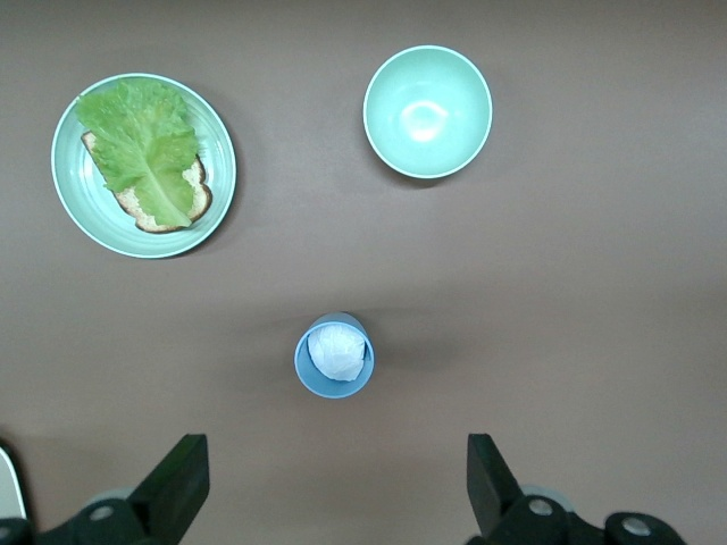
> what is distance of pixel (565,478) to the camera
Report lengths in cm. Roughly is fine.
57 cm
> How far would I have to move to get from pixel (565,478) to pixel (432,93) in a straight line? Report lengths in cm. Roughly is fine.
51 cm
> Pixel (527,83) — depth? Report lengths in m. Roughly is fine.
0.51 m
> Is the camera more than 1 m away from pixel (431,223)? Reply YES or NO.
NO
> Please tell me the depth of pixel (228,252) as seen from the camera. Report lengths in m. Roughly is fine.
0.52 m
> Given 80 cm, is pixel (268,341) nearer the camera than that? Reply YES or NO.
YES
